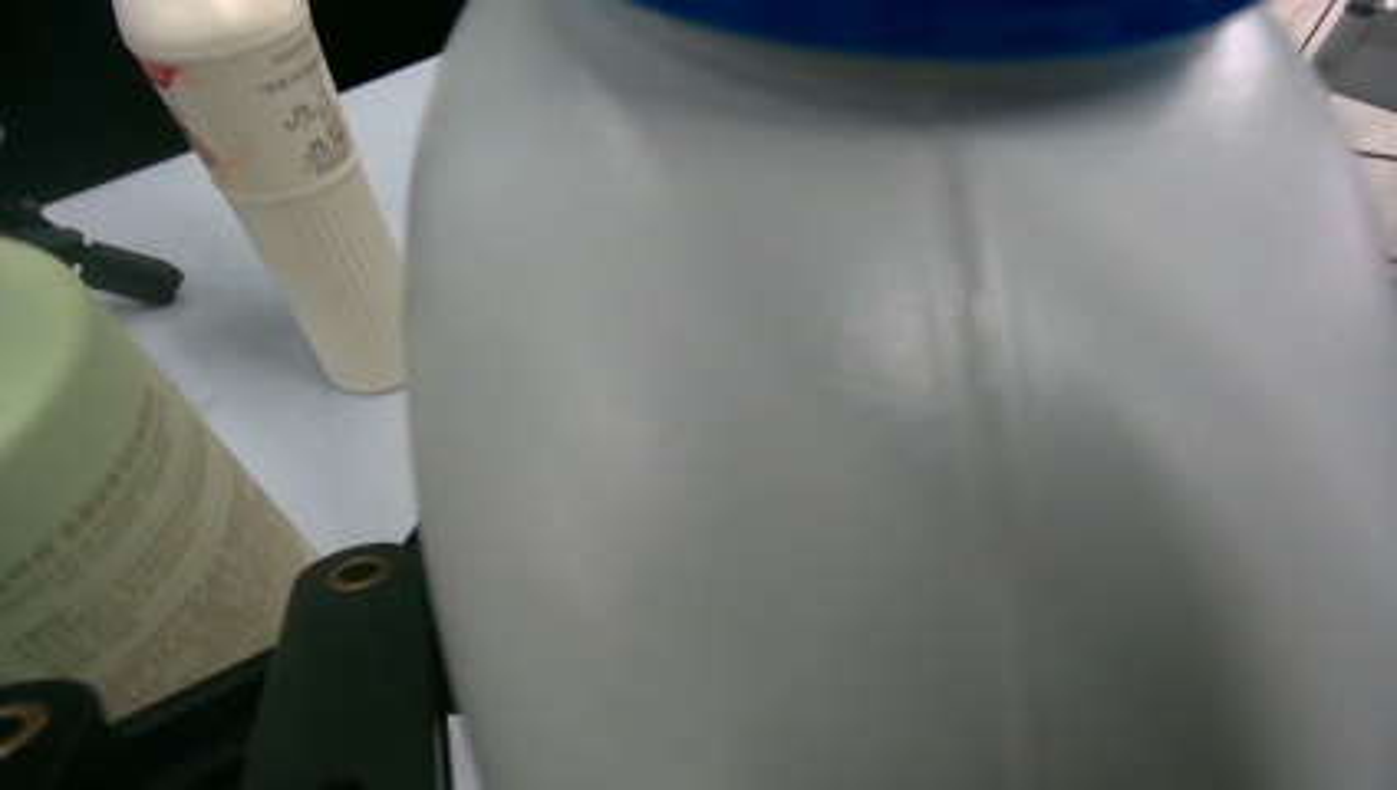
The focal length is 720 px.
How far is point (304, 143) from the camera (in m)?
0.25
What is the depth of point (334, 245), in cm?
27.9
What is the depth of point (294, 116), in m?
0.24
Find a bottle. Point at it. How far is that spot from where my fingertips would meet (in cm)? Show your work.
Where the fingertips would meet: at (754, 436), depth ≈ 11.2 cm
Bottle: at (228, 54), depth ≈ 22.0 cm
Ahead = object depth - fingertip depth = 22.0 - 11.2 = 10.8 cm
Right of the fingertips ≈ -15.4 cm
Down from the fingertips ≈ -11.2 cm
Distance = √(ahead² + right² + down²) = √(10.8² + (-15.4)² + (-11.2)²) = 21.9 cm
